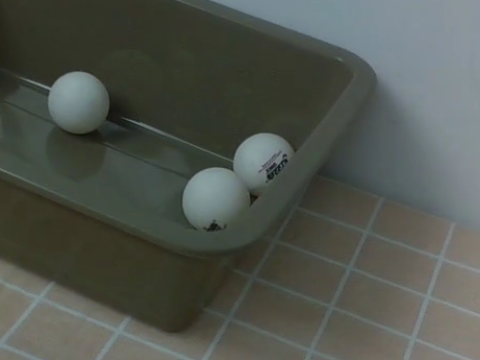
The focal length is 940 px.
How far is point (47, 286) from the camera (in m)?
0.52
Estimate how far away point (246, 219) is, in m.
0.44
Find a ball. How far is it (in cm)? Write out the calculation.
Pixel: (80, 98)
Opposite edges: (78, 72), (78, 134)
Size in pixels = 134 - 72 = 62 px
True size ≈ 3.9 cm
Distance from the camera = focal length * true size / size in pixels = 940 * 3.9 / 62 = 59.1 cm
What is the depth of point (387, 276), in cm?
56.8
